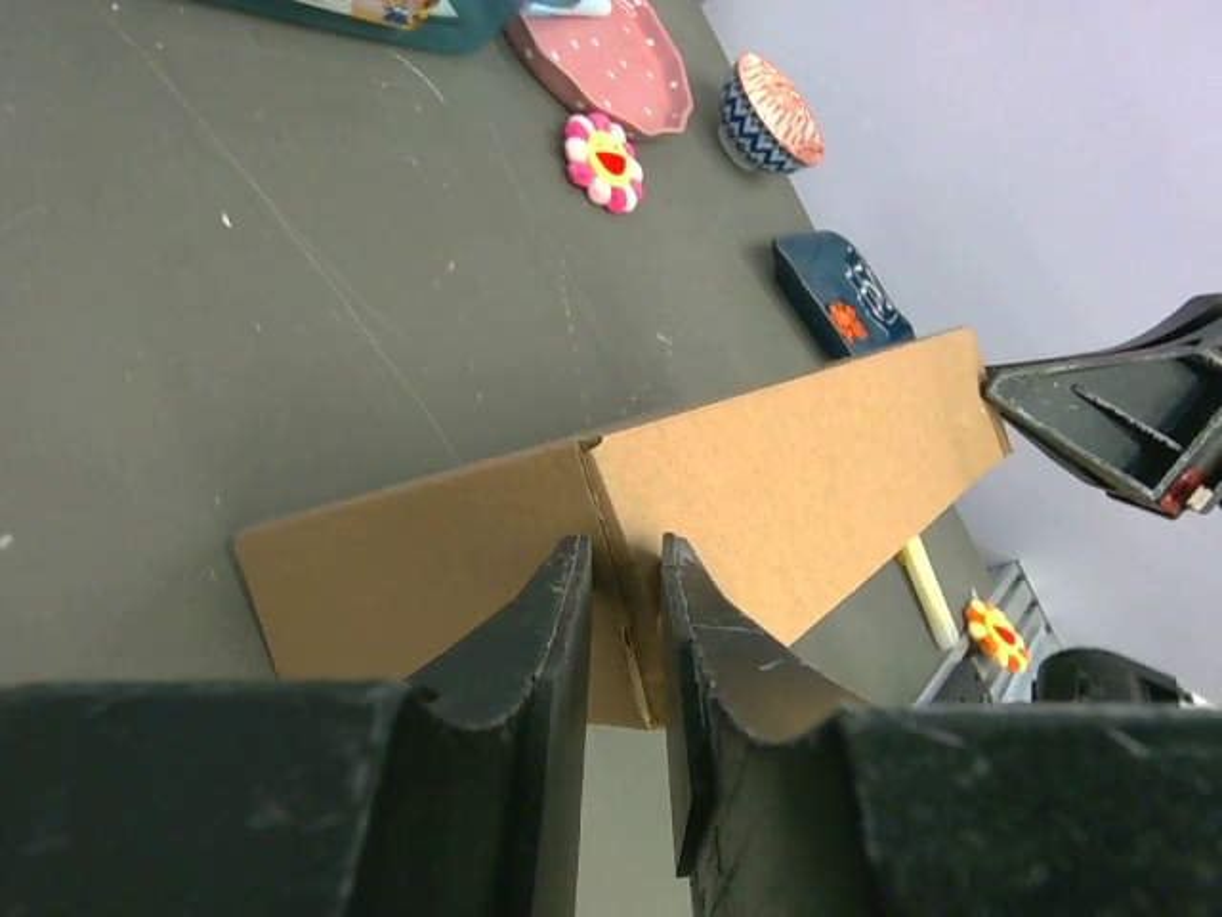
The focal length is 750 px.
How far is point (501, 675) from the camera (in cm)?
8.1
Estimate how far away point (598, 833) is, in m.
0.33
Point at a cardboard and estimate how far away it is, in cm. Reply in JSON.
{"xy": [799, 482], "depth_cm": 19.5}
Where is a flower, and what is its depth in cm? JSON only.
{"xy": [604, 167], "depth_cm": 50.9}
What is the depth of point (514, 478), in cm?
15.9
